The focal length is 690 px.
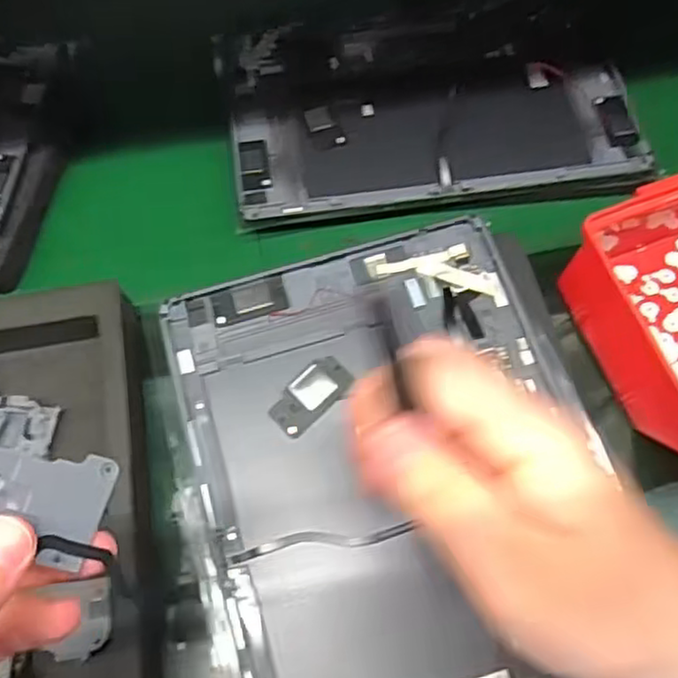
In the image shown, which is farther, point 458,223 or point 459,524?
point 458,223

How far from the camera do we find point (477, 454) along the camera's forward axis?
0.597 feet

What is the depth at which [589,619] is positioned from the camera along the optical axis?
173 mm

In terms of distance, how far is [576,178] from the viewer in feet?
1.41

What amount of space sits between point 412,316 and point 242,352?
0.08 meters

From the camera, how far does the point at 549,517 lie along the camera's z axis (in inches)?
6.88

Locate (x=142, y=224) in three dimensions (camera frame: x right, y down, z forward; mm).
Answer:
(-133, -78, 468)

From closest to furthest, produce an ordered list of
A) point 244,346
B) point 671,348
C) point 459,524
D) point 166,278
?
point 459,524 → point 244,346 → point 671,348 → point 166,278

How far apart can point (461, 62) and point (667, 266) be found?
0.614ft

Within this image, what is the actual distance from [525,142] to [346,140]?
0.11 m

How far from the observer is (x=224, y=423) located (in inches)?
12.50

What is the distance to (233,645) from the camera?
0.923 feet

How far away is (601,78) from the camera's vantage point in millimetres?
461

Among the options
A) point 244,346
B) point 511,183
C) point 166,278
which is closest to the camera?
point 244,346

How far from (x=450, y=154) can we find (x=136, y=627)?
1.028 feet

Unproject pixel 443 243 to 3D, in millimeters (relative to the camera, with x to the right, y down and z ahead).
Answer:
(51, -47, 346)

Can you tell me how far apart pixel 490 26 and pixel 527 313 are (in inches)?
9.61

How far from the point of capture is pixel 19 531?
0.17 meters

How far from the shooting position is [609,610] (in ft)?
0.57

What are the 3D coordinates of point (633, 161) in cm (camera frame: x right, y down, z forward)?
(17.8, -10.8, 42.8)

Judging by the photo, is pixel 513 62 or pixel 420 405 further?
pixel 513 62

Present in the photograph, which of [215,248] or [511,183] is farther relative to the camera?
[215,248]

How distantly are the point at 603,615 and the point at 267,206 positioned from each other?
0.30 metres
